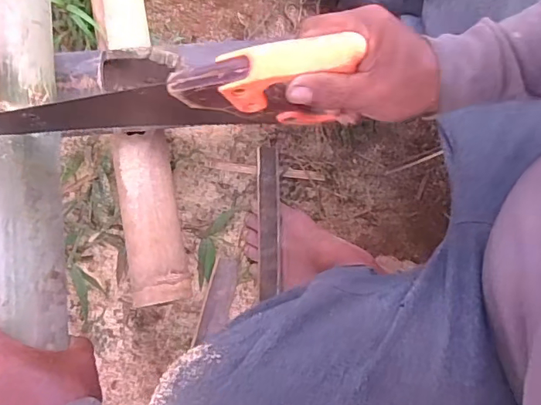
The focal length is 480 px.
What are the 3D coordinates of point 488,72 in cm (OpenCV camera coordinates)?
(14.8, -9.0, 33.1)

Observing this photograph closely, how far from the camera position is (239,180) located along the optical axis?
2.134ft

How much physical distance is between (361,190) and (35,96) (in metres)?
0.42

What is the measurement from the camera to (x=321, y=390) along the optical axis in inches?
9.68

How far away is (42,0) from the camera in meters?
0.45

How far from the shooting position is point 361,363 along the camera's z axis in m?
0.27

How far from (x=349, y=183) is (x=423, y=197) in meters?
0.10

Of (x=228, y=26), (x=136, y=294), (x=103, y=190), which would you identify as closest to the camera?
(x=136, y=294)

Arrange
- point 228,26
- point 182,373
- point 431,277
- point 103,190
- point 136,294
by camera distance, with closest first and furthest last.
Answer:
point 182,373, point 431,277, point 136,294, point 103,190, point 228,26

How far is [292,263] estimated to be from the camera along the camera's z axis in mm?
577

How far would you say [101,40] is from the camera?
24.07 inches

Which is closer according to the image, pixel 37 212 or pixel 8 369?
pixel 8 369

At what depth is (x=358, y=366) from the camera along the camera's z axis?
0.27m

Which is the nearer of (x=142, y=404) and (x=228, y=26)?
(x=142, y=404)

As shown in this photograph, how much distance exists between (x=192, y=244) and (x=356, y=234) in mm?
220

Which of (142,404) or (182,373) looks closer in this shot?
(182,373)

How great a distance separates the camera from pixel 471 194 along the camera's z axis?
450 mm

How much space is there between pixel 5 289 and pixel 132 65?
0.30 metres

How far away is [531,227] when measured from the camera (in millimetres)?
313

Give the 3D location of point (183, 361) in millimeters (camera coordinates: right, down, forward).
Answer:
(-51, 93, 282)

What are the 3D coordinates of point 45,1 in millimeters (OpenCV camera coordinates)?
(-224, -200, 451)

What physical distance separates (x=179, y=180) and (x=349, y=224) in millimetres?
239

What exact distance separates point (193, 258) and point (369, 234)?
0.24 meters
